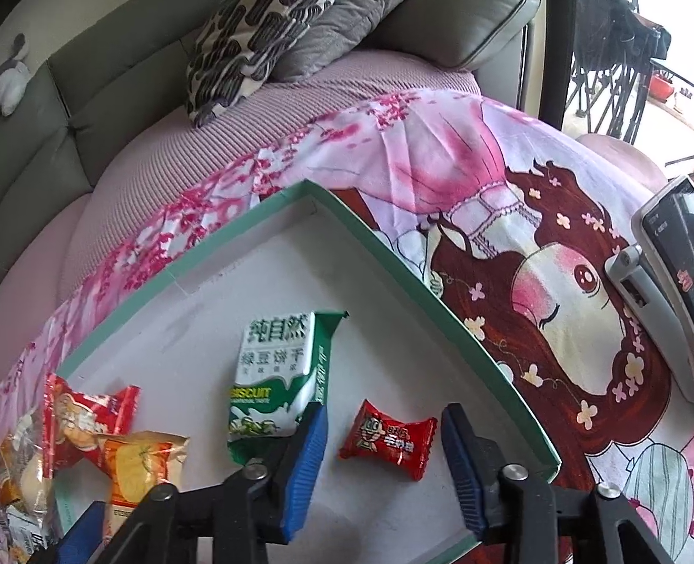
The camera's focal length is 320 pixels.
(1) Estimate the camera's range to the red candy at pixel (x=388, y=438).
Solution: 12.2 centimetres or so.
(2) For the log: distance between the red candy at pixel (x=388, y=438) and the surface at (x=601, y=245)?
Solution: I get 19.1 centimetres.
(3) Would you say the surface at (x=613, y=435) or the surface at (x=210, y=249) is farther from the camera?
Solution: My answer is the surface at (x=210, y=249).
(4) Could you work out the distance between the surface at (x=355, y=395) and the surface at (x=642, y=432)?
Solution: roughly 15.4 centimetres
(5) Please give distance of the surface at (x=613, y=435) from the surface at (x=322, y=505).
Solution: ~14.6 centimetres
